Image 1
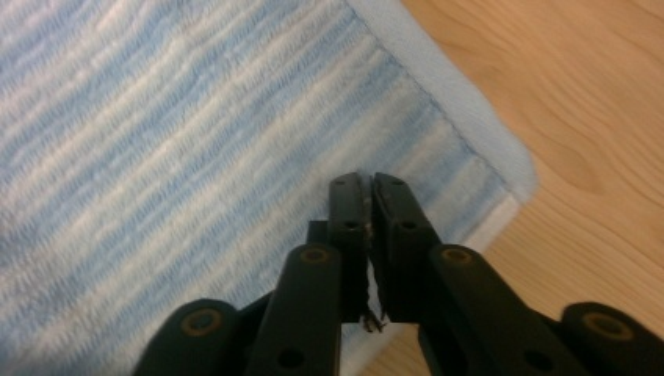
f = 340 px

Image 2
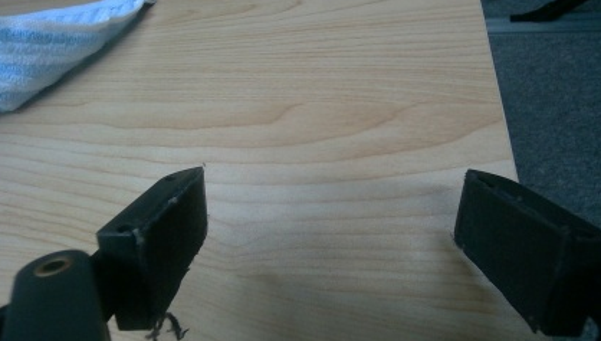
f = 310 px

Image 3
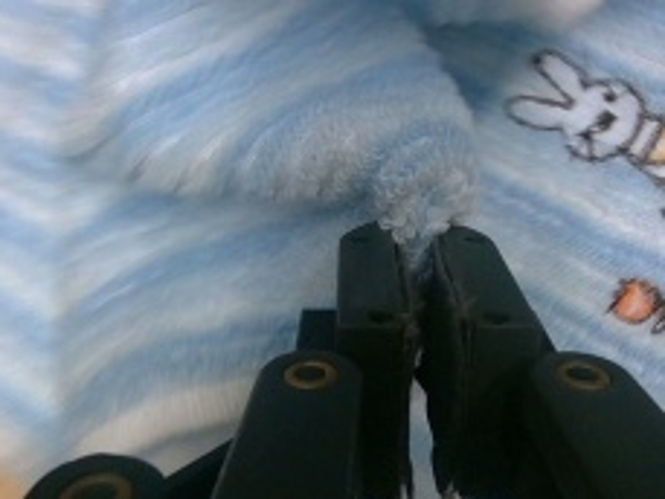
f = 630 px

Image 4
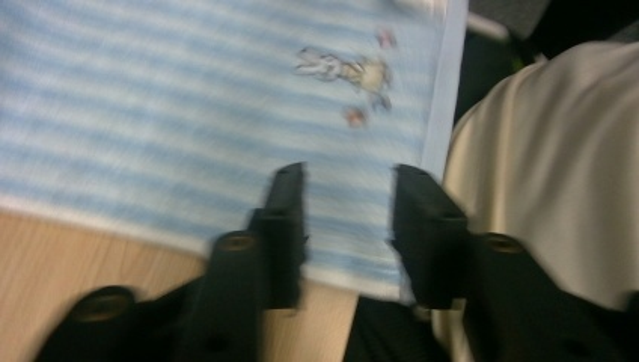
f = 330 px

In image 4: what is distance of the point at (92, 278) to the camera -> 174 mm
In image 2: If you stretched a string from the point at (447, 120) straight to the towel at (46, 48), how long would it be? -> 239 mm
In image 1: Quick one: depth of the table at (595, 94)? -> 122 mm
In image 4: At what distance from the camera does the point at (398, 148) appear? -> 209 mm
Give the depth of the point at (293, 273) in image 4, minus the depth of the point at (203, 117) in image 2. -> -84 mm
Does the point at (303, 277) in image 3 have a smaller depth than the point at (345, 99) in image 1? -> no
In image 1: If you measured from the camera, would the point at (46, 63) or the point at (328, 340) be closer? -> the point at (328, 340)
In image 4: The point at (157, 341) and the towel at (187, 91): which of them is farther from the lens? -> the towel at (187, 91)
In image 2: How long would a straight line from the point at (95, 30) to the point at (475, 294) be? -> 260 mm
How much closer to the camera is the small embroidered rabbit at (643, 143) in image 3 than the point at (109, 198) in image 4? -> 41 mm
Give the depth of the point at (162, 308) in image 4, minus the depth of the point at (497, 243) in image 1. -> -56 mm
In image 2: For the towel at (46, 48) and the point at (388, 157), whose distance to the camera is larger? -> the towel at (46, 48)
